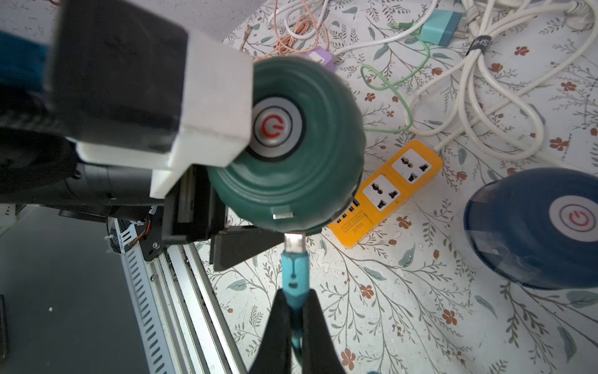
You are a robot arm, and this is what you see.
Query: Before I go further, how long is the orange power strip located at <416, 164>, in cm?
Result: 16.0 centimetres
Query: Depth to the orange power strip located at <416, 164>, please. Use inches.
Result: 10.5 inches
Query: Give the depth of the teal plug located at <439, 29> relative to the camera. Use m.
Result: 0.324 metres
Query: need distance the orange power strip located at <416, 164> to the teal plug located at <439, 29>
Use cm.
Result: 21.9 centimetres
